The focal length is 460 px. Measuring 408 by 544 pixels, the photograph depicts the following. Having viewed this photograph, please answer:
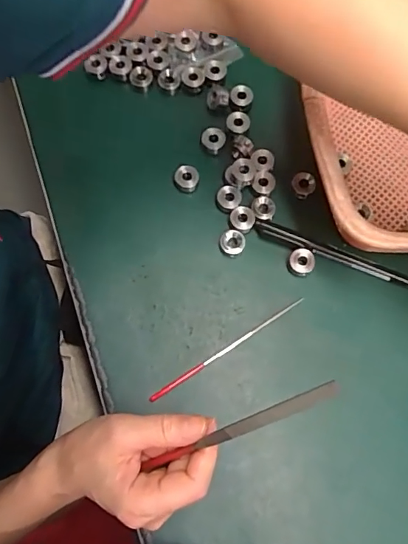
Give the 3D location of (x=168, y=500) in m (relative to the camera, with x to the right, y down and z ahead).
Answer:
(-0.019, 0.125, 0.243)

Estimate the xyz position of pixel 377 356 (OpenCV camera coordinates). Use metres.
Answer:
(0.132, 0.064, 0.349)

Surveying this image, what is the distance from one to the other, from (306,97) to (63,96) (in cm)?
20.8

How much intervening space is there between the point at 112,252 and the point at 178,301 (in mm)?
66

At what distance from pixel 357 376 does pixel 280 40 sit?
234 mm

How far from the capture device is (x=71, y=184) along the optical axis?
386 millimetres

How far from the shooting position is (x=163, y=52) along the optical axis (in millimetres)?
418

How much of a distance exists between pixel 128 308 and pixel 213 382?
0.09 m

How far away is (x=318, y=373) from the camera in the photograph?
0.34 meters

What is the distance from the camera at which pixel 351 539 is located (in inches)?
11.98

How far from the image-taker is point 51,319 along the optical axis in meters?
0.50

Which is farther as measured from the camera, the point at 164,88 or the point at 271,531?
the point at 164,88

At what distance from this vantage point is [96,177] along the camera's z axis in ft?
1.28

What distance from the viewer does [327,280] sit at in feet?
1.19

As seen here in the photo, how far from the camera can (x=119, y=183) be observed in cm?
39.0

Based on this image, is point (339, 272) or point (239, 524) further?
point (339, 272)

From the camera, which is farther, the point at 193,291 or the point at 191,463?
the point at 193,291

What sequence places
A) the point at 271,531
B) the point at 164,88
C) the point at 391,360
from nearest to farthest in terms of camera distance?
the point at 271,531, the point at 391,360, the point at 164,88

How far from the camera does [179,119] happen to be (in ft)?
1.34

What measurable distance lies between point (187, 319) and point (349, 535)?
189mm

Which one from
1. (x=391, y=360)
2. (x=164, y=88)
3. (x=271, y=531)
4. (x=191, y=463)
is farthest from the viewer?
(x=164, y=88)

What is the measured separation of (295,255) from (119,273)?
0.14m

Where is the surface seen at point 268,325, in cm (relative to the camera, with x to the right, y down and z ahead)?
(5.0, 4.1, 35.2)
